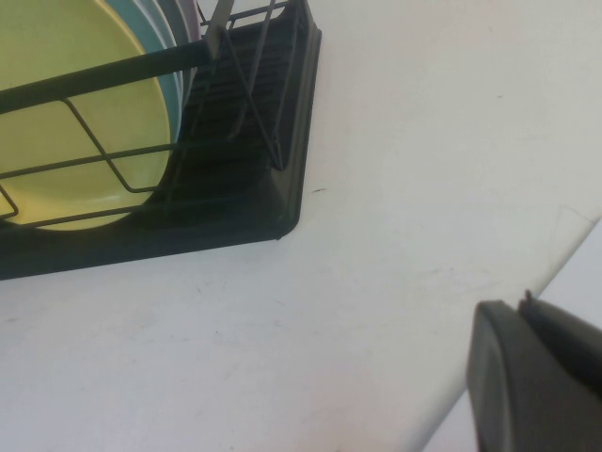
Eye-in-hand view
[request] Point to the yellow plate, then give the depth in metres. Not visible? Then just say 'absent'.
[reply] (x=66, y=113), 0.367 m
[request] From where this photo was taken, how far away is the surface at (x=463, y=101)?
[reply] 0.401 m
